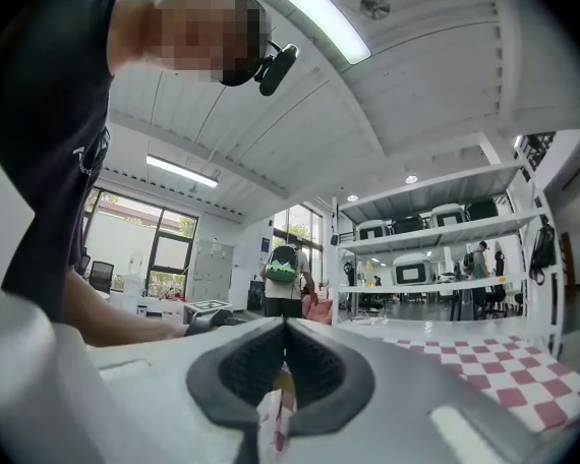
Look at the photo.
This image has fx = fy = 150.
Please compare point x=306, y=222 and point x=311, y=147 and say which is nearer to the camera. Point x=311, y=147
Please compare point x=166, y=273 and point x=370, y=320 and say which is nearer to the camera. Point x=370, y=320
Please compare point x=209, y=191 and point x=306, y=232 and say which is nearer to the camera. Point x=209, y=191
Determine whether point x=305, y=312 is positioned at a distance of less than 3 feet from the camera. No
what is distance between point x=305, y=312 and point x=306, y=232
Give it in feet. ~13.8 feet
